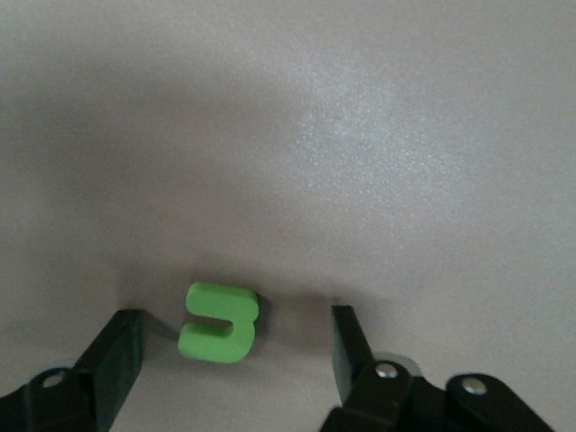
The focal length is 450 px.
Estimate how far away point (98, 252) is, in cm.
14.7
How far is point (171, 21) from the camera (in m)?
0.142
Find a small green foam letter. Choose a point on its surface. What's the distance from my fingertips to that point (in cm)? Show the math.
Where the fingertips would meet: pixel (235, 324), depth ≈ 16.4 cm
Small green foam letter: pixel (233, 304), depth ≈ 14.5 cm
Forward = object depth - fingertip depth = 14.5 - 16.4 = -1.9 cm
Right of the fingertips ≈ 0.0 cm
Down from the fingertips ≈ -1.3 cm
Straight-line distance = √(forward² + right² + down²) = √((-1.9)² + 0.0² + (-1.3)²) = 2.3 cm
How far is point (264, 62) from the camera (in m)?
0.146
